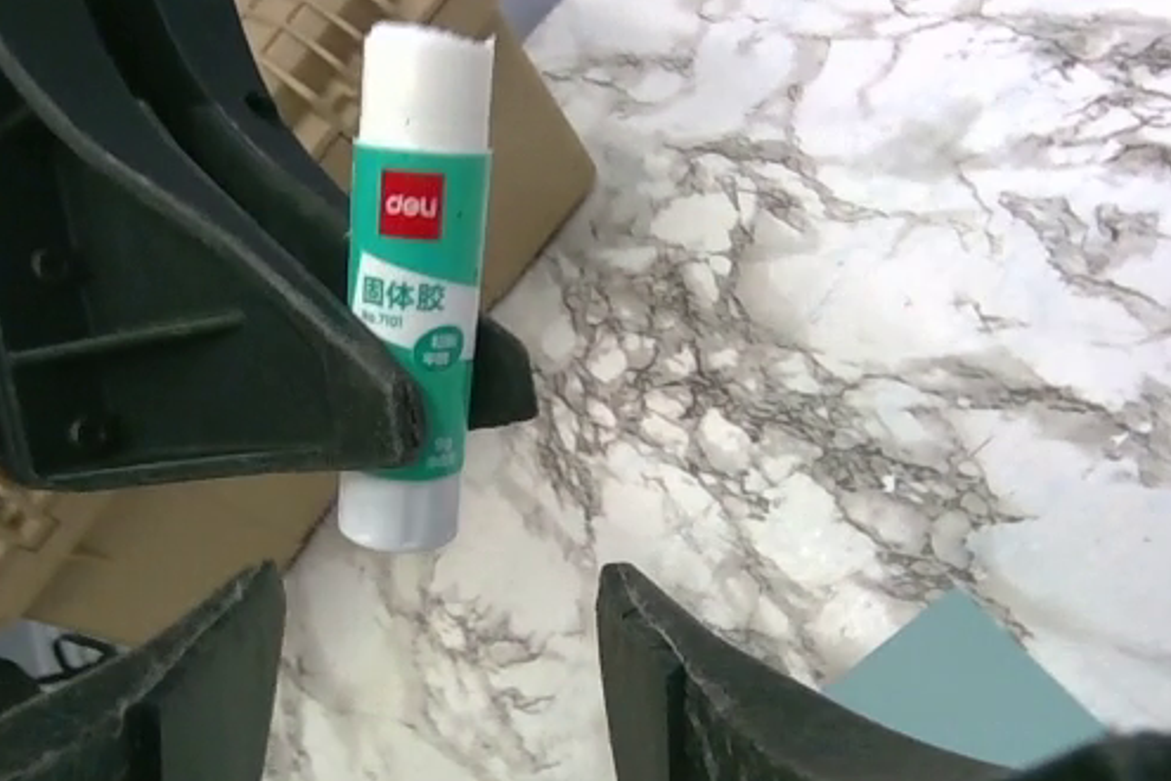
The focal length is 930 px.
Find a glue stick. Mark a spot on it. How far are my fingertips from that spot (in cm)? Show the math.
Where the fingertips would meet: at (436, 585), depth ≈ 14.9 cm
Glue stick: at (427, 79), depth ≈ 11.9 cm
Ahead = object depth − fingertip depth = 11.9 − 14.9 = -3.0 cm
Right of the fingertips ≈ 0.0 cm
Down from the fingertips ≈ -6.9 cm
Straight-line distance = √(ahead² + right² + down²) = √((-3.0)² + 0.0² + (-6.9)²) = 7.5 cm
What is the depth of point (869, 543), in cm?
40.2
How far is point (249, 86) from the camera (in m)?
0.177
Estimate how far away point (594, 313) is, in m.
0.552
